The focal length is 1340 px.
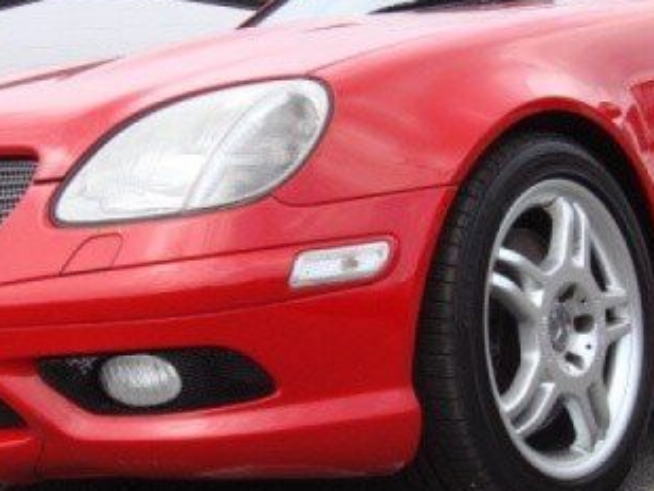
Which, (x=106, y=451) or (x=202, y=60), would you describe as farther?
(x=202, y=60)

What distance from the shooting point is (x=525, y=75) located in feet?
7.92

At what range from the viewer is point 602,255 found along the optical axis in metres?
2.54

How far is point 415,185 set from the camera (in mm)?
2179

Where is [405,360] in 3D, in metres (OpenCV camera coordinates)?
(0.13, 0.19, 2.14)

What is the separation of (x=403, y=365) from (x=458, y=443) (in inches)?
6.5

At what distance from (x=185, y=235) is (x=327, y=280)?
231mm

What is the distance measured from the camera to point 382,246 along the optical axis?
213 cm

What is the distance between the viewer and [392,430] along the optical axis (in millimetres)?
2115

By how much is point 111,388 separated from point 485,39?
922 mm

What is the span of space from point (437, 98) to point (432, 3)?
0.87 metres

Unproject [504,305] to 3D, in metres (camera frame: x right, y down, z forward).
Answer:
(0.32, 0.11, 2.39)

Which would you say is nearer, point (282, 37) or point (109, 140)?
point (109, 140)

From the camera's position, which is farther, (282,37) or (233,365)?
(282,37)

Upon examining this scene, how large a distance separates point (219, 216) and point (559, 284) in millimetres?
708

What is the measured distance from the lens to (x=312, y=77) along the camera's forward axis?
7.19 feet

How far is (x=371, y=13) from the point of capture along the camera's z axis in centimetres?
312

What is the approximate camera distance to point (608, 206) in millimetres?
2531

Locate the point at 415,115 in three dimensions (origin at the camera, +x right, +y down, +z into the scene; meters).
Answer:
(0.15, -0.21, 2.23)

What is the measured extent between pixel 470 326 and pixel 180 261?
1.63 ft

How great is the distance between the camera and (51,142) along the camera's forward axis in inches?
86.4
